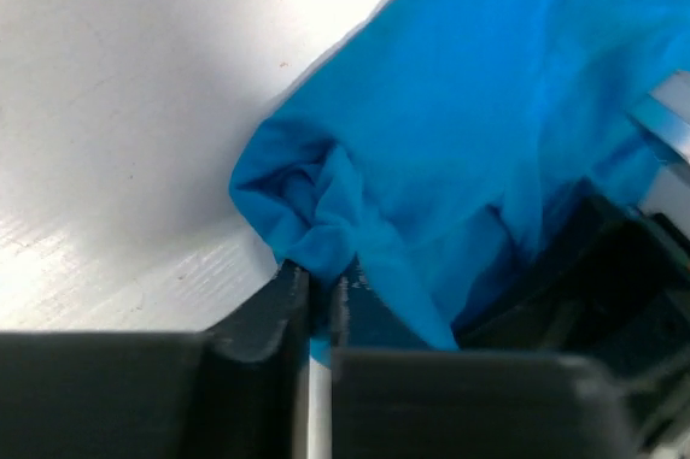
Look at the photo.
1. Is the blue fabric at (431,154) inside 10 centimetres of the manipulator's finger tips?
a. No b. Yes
b
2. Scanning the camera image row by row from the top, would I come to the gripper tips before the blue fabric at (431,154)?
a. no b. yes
a
